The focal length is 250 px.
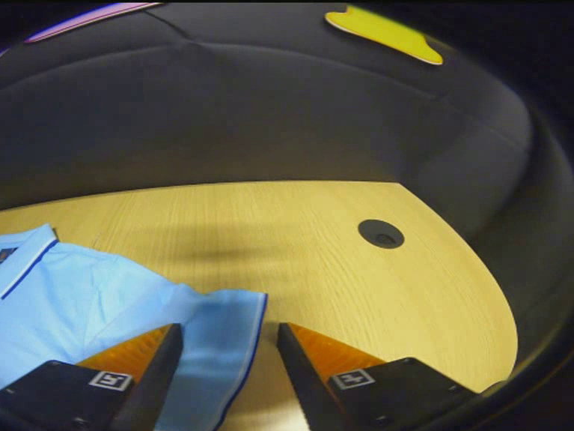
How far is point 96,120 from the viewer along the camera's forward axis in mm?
190

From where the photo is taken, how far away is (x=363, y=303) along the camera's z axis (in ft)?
0.695

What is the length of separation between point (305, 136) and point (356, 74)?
129 mm

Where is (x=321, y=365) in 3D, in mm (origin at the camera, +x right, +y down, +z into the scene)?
(20, 75, 88)

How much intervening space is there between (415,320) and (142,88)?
39.5cm

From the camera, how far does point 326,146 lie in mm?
352

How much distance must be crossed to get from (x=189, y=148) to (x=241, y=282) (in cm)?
20.3

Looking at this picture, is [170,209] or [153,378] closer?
[153,378]

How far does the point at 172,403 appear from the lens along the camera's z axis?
91mm

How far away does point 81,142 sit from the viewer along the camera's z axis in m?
0.201

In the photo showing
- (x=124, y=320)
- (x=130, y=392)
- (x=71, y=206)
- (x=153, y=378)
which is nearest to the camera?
(x=130, y=392)

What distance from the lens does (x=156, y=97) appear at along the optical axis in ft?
0.673

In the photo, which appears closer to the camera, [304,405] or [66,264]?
[304,405]

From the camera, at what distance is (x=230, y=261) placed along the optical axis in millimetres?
232

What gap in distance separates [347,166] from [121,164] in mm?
352

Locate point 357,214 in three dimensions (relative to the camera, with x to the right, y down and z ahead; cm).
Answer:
(10.3, -0.3, 33.8)

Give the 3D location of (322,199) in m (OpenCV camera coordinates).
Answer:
(0.053, -0.028, 0.355)

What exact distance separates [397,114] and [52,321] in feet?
1.748

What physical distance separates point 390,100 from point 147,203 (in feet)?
1.306

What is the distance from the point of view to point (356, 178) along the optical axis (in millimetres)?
429

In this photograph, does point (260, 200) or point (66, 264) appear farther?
point (260, 200)

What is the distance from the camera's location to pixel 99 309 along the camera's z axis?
0.139 metres

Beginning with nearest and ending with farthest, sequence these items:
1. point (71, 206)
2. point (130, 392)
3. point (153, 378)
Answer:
point (130, 392), point (153, 378), point (71, 206)
